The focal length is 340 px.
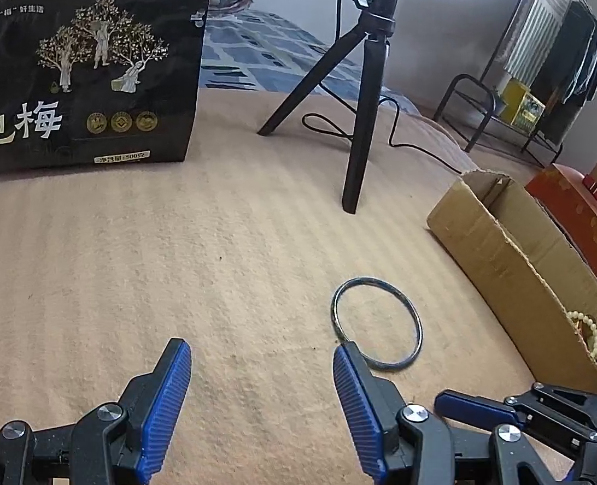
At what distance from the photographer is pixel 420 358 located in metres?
0.210

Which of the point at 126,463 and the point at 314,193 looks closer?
the point at 126,463

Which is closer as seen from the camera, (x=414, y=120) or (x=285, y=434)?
(x=285, y=434)

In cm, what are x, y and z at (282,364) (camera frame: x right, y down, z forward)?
(-0.8, 6.7, 17.6)

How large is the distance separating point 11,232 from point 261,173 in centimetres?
21.1

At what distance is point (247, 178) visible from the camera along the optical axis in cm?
28.4

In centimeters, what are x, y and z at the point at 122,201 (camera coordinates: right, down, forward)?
(-12.6, -3.2, 21.9)

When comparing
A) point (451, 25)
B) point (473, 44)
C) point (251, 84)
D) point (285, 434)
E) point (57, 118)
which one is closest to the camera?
point (285, 434)

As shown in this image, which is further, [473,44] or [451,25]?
[473,44]

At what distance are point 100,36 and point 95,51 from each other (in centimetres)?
1.2

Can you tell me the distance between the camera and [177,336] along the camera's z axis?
167 millimetres

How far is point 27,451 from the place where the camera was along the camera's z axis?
0.047m

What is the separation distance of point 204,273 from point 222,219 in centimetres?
5.3

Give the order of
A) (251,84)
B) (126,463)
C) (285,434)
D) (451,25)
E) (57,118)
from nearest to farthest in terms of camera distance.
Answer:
(126,463), (285,434), (57,118), (251,84), (451,25)

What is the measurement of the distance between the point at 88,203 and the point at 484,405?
292mm

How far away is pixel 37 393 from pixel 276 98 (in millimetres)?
427

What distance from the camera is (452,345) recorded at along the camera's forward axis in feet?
0.745

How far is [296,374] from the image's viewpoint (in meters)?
0.175

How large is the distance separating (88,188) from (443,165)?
1.496ft

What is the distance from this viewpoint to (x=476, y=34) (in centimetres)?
168.5

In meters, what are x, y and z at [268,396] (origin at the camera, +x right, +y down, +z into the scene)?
(-0.014, 0.079, 0.160)

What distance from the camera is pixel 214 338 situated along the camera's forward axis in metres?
0.173

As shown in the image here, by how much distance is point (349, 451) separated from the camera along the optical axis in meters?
0.151
